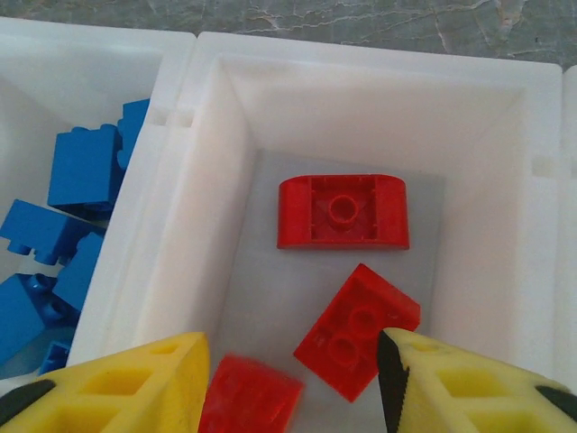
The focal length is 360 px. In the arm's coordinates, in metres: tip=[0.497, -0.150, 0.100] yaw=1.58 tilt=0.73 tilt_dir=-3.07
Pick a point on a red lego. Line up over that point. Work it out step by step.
Red lego: pixel (251, 397)
Spot straight below the gripper: (296, 339)
Error right in the image: about -0.016 m
Error up in the image: about -0.021 m
Image right, in the arm's axes = (cos(yaw), sin(yaw)) = (cos(1.58), sin(1.58)) = (-0.009, 1.000)
Image up, in the arm's axes = (-sin(yaw), cos(yaw)) = (-1.000, -0.009)
Move = error right * image right + error up * image up = -0.016 * (-0.009, 1.000) + (-0.021) * (-1.000, -0.009) = (0.021, -0.016) m
New position = tip + move = (0.497, -0.150) + (0.021, -0.016) = (0.518, -0.166) m
Length of the move = sqrt(0.021^2 + (-0.016)^2) = 0.026 m
Lined up before moving (within 0.02 m)? 0.026 >= 0.02, so no
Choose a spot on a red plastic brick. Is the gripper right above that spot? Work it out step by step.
Red plastic brick: pixel (337, 349)
Spot straight below the gripper: (296, 339)
Error right in the image: about 0.016 m
Error up in the image: about -0.004 m
Image right, in the arm's axes = (cos(yaw), sin(yaw)) = (cos(1.58), sin(1.58)) = (-0.009, 1.000)
Image up, in the arm's axes = (-sin(yaw), cos(yaw)) = (-1.000, -0.009)
Move = error right * image right + error up * image up = 0.016 * (-0.009, 1.000) + (-0.004) * (-1.000, -0.009) = (0.004, 0.016) m
New position = tip + move = (0.497, -0.150) + (0.004, 0.016) = (0.501, -0.134) m
Length of the move = sqrt(0.004^2 + 0.016^2) = 0.016 m
Lined up (within 0.02 m)? 0.016 < 0.02, so yes
